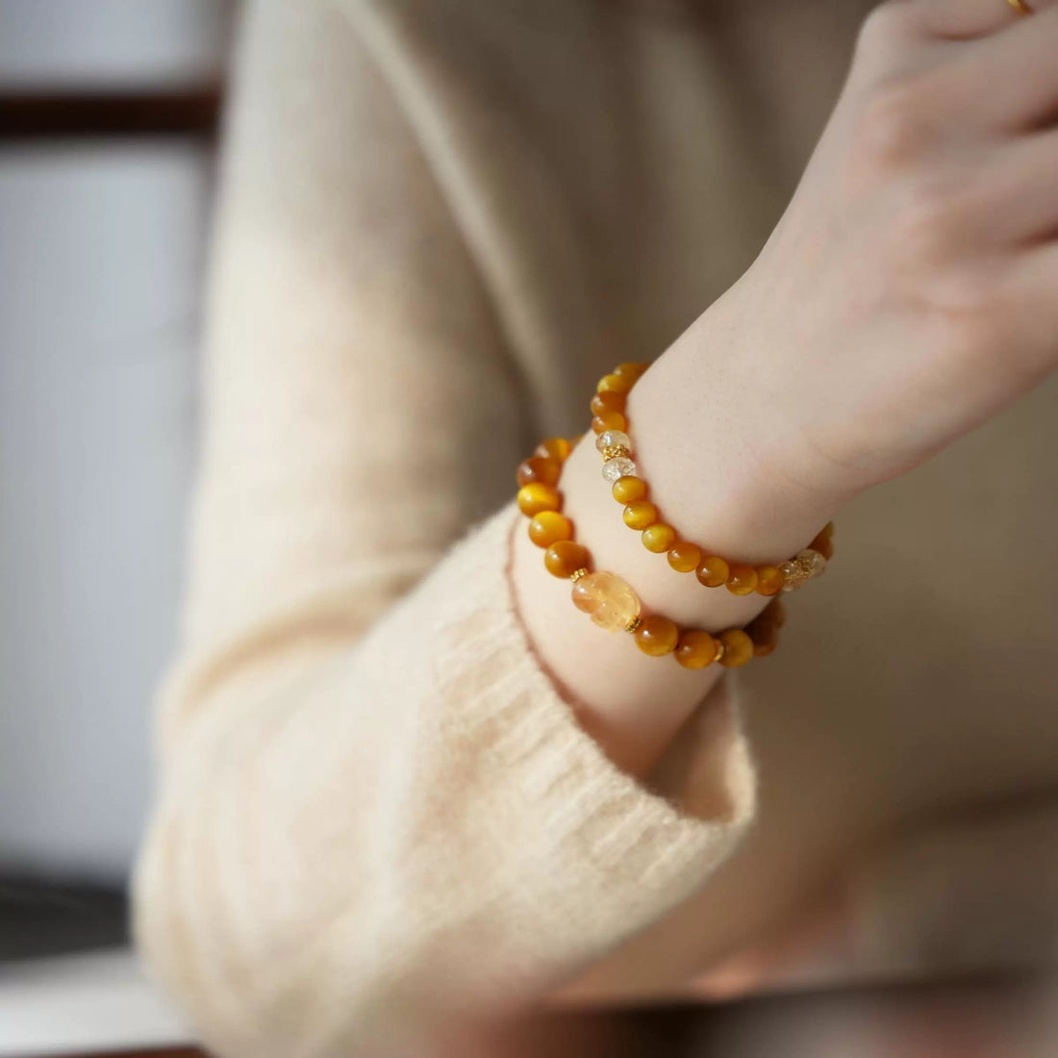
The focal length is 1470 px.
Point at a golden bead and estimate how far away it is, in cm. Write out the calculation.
Location: (606, 600)
Opposite edges: (577, 581), (635, 617)
Apparent size = sqrt((635 - 577)**2 + (617 - 581)**2) = 68 px
Actual size ~ 1.4 cm
Depth = focal length * actual size / apparent size = 1470 * 1.4 / 68 = 30.3 cm
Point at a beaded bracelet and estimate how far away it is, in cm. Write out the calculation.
Location: (615, 590)
Opposite edges: (517, 479), (736, 667)
Apparent size = sqrt((736 - 517)**2 + (667 - 479)**2) = 289 px
Actual size ~ 6.0 cm
Depth = focal length * actual size / apparent size = 1470 * 6.0 / 289 = 30.5 cm
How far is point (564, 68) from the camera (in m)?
0.401
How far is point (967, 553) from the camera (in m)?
0.378
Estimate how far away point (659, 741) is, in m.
0.338
